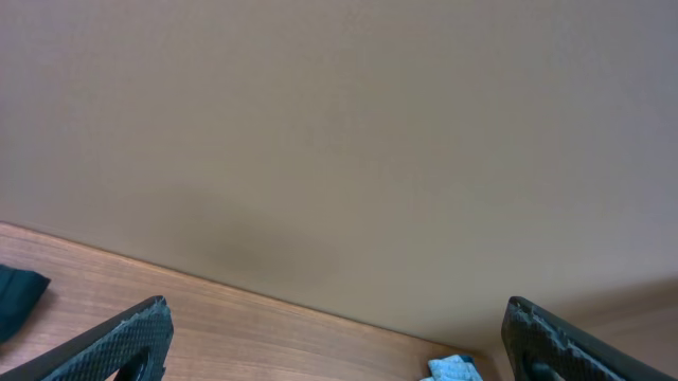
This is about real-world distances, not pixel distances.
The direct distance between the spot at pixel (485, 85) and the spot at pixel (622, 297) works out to 79.9 cm.
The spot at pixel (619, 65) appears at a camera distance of 38.9 cm.
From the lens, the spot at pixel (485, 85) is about 39.2 cm away.
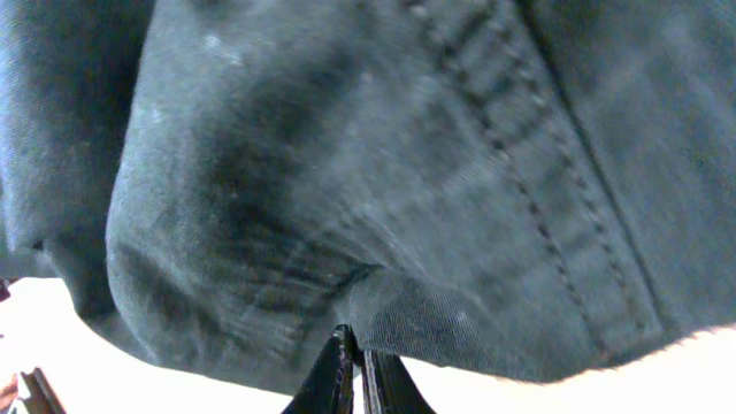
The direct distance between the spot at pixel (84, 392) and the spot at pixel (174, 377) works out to 20.8 cm.
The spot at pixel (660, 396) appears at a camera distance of 9.2 cm.
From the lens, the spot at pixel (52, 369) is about 42.9 cm away.
